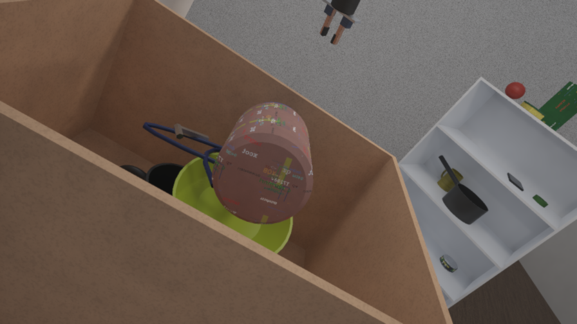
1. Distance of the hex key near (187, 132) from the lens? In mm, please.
Measured from the camera, the hex key near (187, 132) is 420mm away.
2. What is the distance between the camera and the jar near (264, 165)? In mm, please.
In camera coordinates, the jar near (264, 165) has a depth of 290mm.
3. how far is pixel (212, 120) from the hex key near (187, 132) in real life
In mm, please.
The distance of the hex key near (187, 132) from pixel (212, 120) is about 72mm.
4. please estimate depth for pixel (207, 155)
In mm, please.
The camera sees pixel (207, 155) at a depth of 380mm.
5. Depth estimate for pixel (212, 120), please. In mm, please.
From the viewpoint of this photo, pixel (212, 120) is 486mm away.
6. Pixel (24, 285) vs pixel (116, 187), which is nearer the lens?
Of pixel (24, 285) and pixel (116, 187), the lower depth value goes to pixel (116, 187).
